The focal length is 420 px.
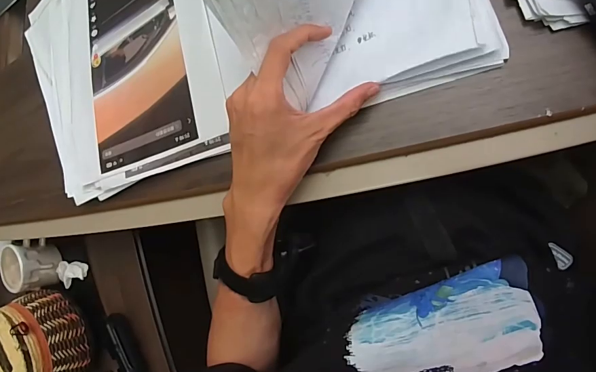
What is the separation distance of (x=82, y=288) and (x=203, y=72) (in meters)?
0.458

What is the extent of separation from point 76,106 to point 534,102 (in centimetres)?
49.8

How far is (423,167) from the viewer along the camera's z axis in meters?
0.348

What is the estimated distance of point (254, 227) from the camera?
0.350 meters

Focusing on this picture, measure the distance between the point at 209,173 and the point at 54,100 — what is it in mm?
258

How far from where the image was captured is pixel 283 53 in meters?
0.306

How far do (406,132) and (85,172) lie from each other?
35.7 cm

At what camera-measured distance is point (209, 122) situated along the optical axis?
0.401m

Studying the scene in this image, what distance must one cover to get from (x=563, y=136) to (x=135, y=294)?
595 millimetres

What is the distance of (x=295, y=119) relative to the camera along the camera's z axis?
32.7cm

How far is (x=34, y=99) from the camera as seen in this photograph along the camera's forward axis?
0.498m

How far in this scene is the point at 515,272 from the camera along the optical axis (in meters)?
0.315

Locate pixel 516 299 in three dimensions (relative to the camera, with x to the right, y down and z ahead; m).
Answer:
(0.172, 0.092, 0.290)

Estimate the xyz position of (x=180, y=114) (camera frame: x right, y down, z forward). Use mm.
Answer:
(-121, -73, 411)

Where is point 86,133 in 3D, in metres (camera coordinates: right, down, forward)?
(-0.250, -0.060, 0.447)

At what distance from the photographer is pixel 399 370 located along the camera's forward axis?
0.280 metres

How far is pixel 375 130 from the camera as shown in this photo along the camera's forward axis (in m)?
0.360
